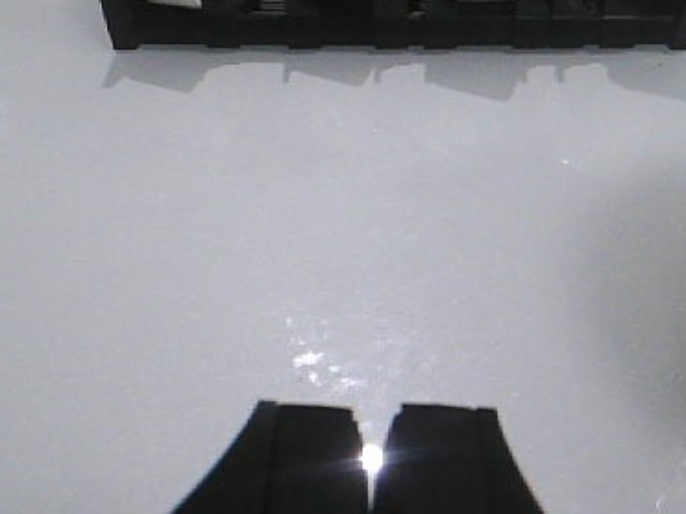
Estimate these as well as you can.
Comparing the spot at (243, 418) and the spot at (359, 182), the more distant object is the spot at (359, 182).
The spot at (89, 422) lies at roughly 44.0 cm from the camera.
From the viewpoint of this photo, the spot at (130, 435) is 43.3 cm away.
By my estimate, the spot at (152, 219) is 53.3 cm from the camera.
The estimated depth of the spot at (193, 330) from the camera is 47.4 cm.
The actual distance between the spot at (243, 418) and the spot at (193, 330) is close to 6.3 cm.
The distance of the spot at (130, 435) from the spot at (89, 422) is about 2.2 cm.
By my estimate, the spot at (441, 100) is 59.0 cm from the camera.
